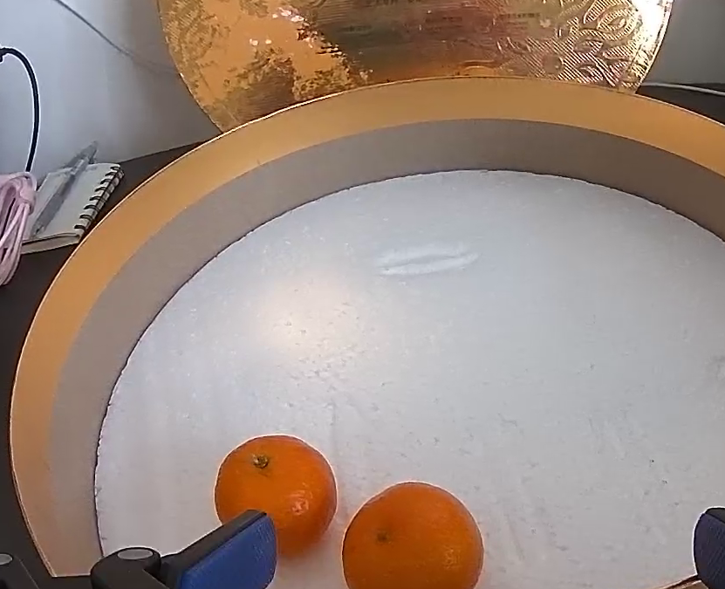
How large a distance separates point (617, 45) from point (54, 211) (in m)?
0.443

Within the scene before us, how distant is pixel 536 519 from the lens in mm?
223

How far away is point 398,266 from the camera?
0.348 metres

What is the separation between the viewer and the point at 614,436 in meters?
0.245

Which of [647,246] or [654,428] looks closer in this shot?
[654,428]

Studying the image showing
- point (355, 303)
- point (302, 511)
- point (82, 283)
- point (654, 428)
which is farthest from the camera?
point (355, 303)

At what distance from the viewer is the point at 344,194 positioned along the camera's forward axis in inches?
16.01

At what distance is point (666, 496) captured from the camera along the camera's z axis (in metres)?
0.219

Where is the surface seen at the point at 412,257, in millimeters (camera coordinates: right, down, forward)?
(27, -20, 352)

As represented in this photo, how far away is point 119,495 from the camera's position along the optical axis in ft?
0.850

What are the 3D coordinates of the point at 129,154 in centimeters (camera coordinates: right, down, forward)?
(-21.8, -13.0, 56.5)

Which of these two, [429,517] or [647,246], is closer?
[429,517]

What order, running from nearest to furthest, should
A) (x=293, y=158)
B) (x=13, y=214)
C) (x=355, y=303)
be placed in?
1. (x=355, y=303)
2. (x=293, y=158)
3. (x=13, y=214)

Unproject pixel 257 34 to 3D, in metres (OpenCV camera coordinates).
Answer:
(-0.077, -0.178, 0.419)

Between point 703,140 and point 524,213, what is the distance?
11.2 centimetres

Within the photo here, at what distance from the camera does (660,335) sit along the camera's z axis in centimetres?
28.3

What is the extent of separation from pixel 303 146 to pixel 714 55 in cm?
42.9

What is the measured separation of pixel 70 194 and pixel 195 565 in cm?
46.9

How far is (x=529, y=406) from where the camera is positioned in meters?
0.264

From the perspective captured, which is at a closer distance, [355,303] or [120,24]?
[355,303]

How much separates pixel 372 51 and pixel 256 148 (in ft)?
0.385

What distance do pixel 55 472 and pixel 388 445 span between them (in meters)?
0.137

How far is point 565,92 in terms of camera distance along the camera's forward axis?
1.195 feet
